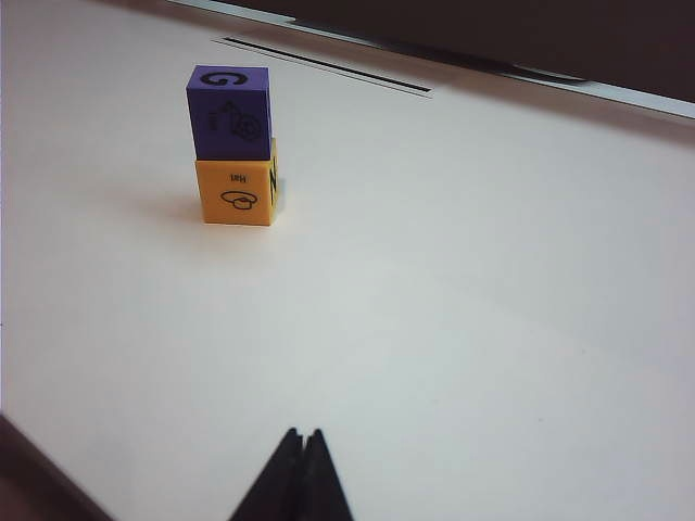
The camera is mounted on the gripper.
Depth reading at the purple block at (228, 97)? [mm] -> 322 millimetres.
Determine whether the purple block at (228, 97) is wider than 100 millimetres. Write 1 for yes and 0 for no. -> 0
